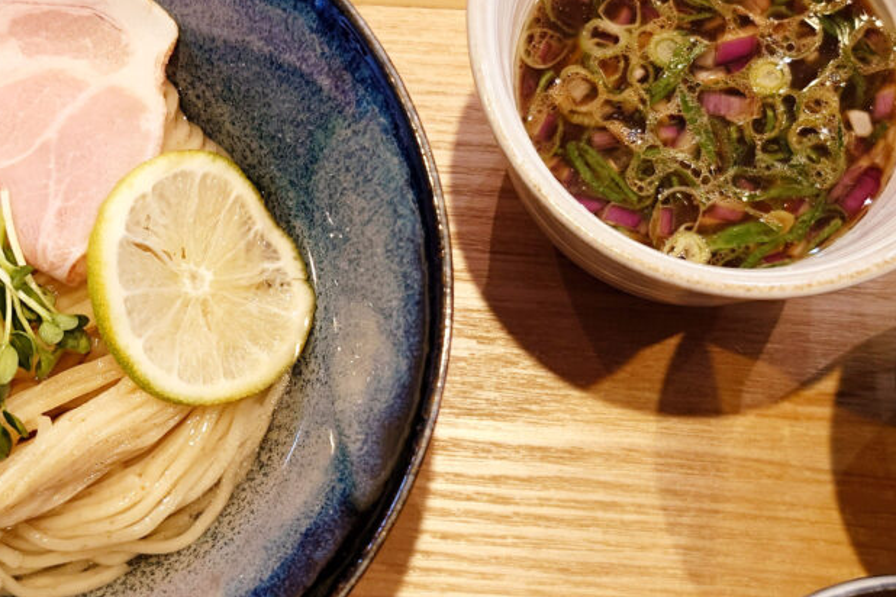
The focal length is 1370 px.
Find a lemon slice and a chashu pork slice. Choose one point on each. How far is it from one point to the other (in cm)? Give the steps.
Lemon slice: at (196, 280), depth ≈ 29.1 cm
Chashu pork slice: at (19, 87), depth ≈ 30.8 cm
Gap across the image ≈ 6.1 cm
Depth gap = 30.8 − 29.1 = 1.7 cm
Straight-line distance = √(gap across the image² + depth gap²) = √(6.1² + 1.7²) = 6.3 cm
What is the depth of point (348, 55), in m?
0.273
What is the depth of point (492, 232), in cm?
33.5
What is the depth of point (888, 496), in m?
0.324
